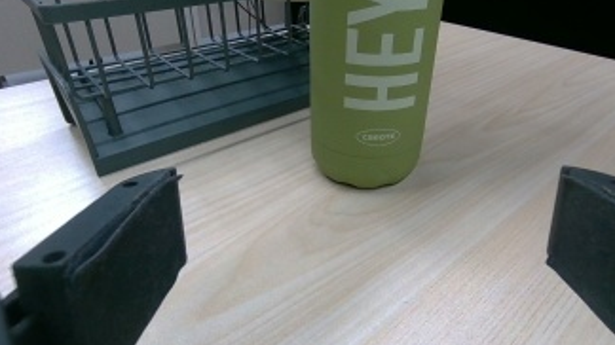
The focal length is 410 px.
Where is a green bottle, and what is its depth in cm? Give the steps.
Pixel: (378, 48)
Edges: (310, 57), (433, 57)
Span in the image = 433 − 310 = 123 px
Actual span ≈ 6.5 cm
Distance from the camera = focal length × actual span / span in the image = 410 × 6.5 / 123 = 21.7 cm
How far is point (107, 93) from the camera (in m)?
0.25
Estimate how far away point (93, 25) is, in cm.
142.4
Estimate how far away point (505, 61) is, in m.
0.47
